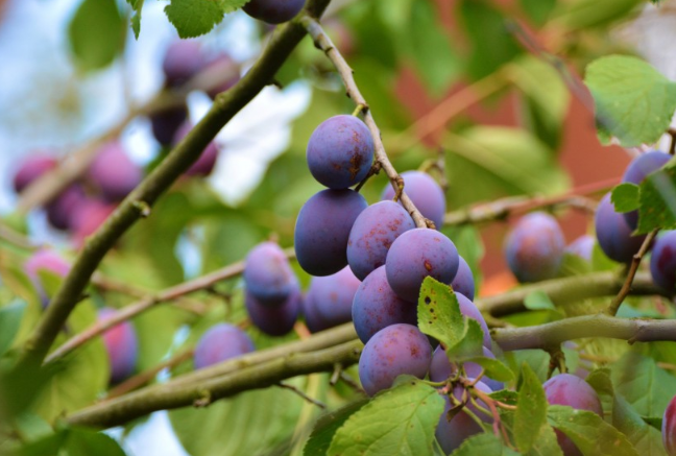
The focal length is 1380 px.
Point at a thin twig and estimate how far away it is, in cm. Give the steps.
Pixel: (631, 273)
Endpoints: (610, 314), (655, 229)
Size in pixels = sqrt((655 - 610)**2 + (314 - 229)**2) = 96 px
Real size ~ 3.9 cm
Distance = focal length * real size / size in pixels = 1380 * 3.9 / 96 = 56.1 cm
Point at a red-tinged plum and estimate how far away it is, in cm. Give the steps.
Pixel: (326, 230)
Endpoints: (309, 273), (342, 190)
Size in pixels = sqrt((342 - 309)**2 + (273 - 190)**2) = 89 px
Real size ~ 3.7 cm
Distance = focal length * real size / size in pixels = 1380 * 3.7 / 89 = 57.4 cm
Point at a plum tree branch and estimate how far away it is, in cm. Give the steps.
Pixel: (367, 115)
Endpoints: (311, 17), (421, 225)
Size in pixels = sqrt((421 - 311)**2 + (225 - 17)**2) = 235 px
Real size ~ 9.5 cm
Distance = focal length * real size / size in pixels = 1380 * 9.5 / 235 = 55.8 cm
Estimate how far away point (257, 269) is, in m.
0.762
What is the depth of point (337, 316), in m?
0.719
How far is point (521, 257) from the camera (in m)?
0.797
